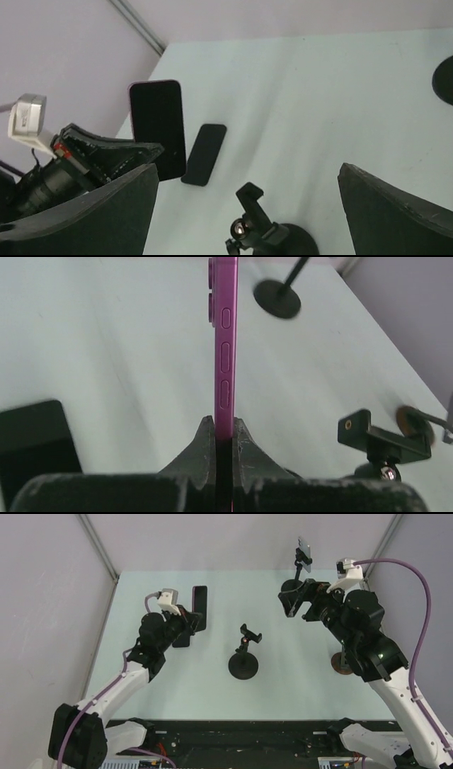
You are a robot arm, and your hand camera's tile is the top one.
Q1. Give me a length estimate for the flat black handset at [205, 154]. Reply in plain English.
A1. Best guess, 14.7 cm.

Q2. Could you estimate how far the flat black handset at [205, 154] is from the camera? Reply in plain English.
A2. Close to 69.7 cm.

